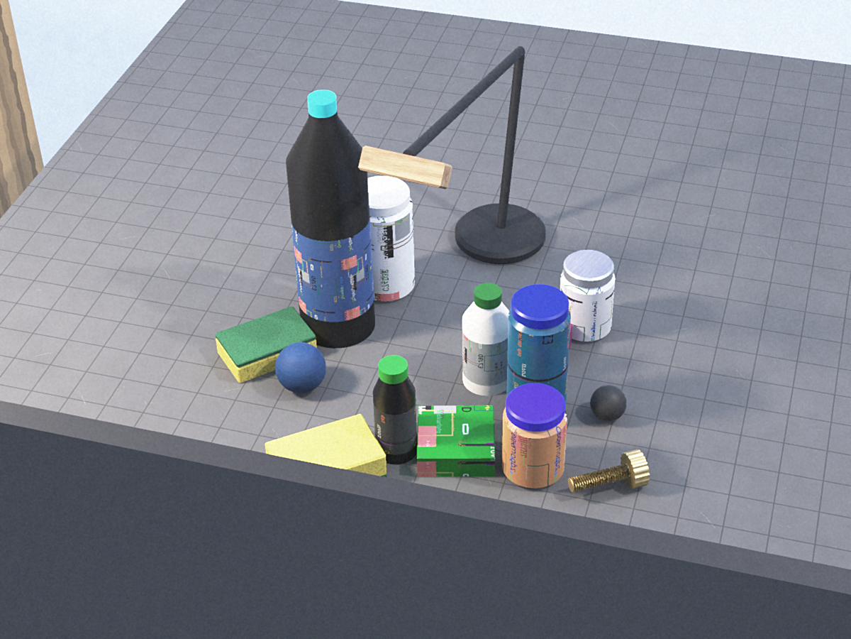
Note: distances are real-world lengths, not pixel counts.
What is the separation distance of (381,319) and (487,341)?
7.78 inches

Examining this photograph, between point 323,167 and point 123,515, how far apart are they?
0.634 meters

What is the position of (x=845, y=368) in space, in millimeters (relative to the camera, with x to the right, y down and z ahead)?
(476, 55, 1747)

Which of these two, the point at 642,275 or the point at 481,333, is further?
the point at 642,275

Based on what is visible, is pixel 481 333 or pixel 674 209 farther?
pixel 674 209

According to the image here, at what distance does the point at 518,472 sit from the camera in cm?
159.7

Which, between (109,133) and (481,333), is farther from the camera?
(109,133)

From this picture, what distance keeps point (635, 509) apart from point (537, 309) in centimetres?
22.9

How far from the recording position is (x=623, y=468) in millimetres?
1596

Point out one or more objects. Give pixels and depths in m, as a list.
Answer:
- jar [538, 338]: 1.598 m
- bottle [395, 411]: 1.593 m

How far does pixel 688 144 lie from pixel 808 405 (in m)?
0.526

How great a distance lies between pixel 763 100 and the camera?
86.08 inches

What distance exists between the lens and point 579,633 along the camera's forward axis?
102.8cm

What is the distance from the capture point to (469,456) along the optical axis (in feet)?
5.284

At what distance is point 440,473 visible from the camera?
162.3cm

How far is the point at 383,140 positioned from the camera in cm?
212.5

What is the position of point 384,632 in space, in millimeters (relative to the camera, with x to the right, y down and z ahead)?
(-29, 221, 1088)

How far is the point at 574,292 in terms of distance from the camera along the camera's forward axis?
1.743m
